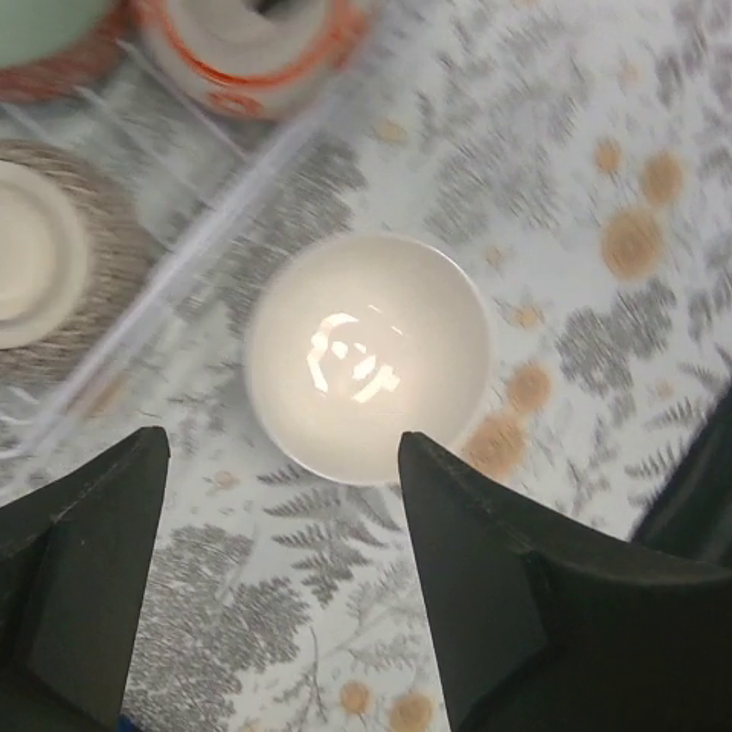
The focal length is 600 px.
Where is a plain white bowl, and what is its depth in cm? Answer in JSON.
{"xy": [368, 342], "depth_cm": 33.9}
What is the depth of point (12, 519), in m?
0.09
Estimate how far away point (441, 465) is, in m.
0.12
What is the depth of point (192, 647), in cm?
34.6
